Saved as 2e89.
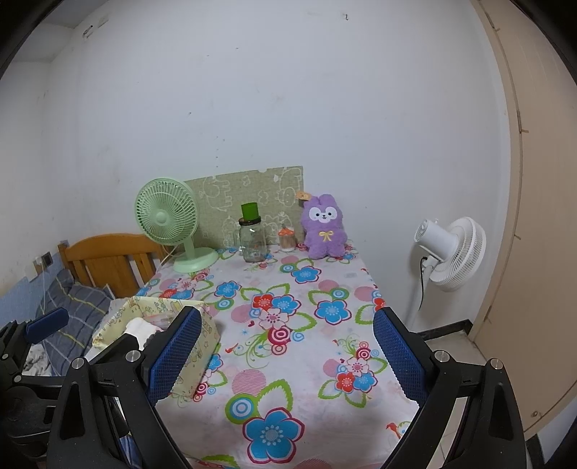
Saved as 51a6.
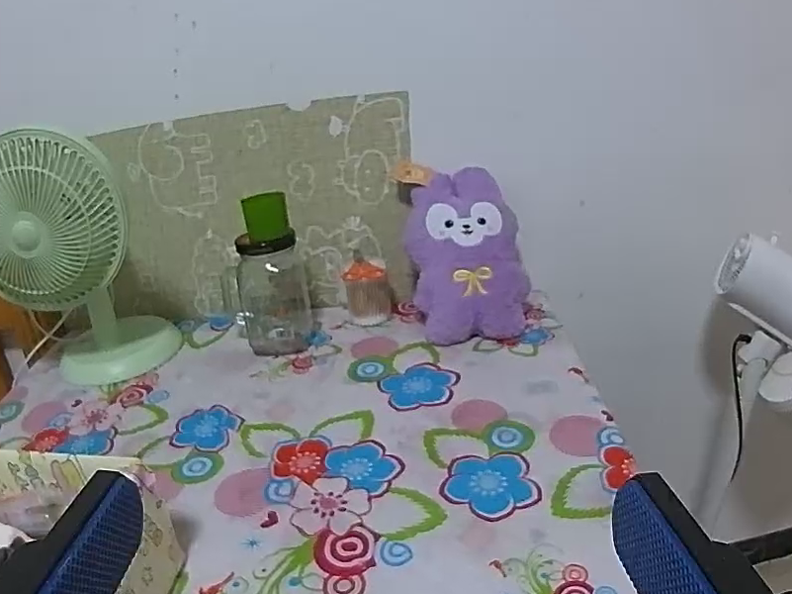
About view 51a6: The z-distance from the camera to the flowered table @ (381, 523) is 0.44 m.
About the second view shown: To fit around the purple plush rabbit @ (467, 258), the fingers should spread 0.13 m.
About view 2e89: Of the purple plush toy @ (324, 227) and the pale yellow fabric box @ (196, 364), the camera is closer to the pale yellow fabric box.
